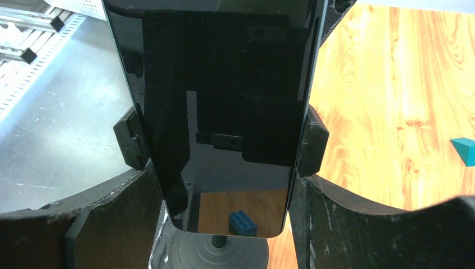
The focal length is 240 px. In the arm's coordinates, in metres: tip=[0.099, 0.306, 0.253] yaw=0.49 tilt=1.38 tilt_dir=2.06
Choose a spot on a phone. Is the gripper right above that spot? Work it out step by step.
Phone: at (218, 57)
Where the gripper would land: (225, 162)
Gap right in the image ~ 0.003 m
Gap up in the image ~ 0.008 m
Image right, in the arm's axes = (cos(yaw), sin(yaw)) = (cos(0.49), sin(0.49)) = (0.882, 0.471)
Image up, in the arm's axes = (-sin(yaw), cos(yaw)) = (-0.471, 0.882)
Move = gap right * image right + gap up * image up = 0.003 * (0.882, 0.471) + 0.008 * (-0.471, 0.882) = (-0.001, 0.008) m
Goal = tip + move = (0.099, 0.306) + (-0.001, 0.008) = (0.098, 0.314) m
Distance to move = sqrt((-0.001)**2 + 0.008**2) = 0.008 m
Lined up (within 0.02 m)? 0.008 < 0.02, so yes
